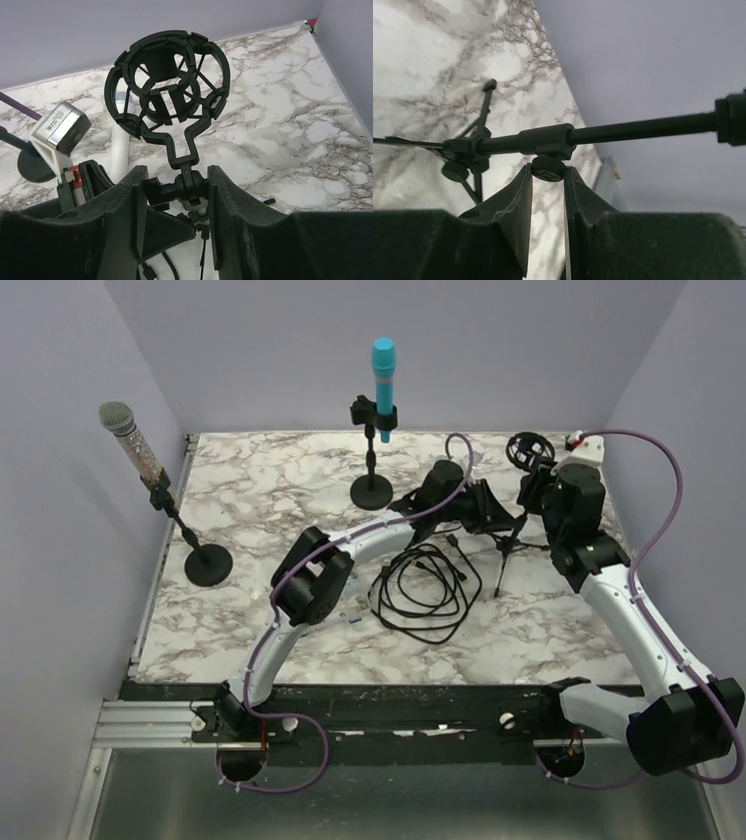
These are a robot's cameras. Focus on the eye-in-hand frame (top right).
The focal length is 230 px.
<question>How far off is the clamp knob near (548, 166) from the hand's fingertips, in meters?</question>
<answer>0.018m</answer>
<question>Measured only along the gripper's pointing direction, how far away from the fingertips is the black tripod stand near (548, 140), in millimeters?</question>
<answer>10mm</answer>
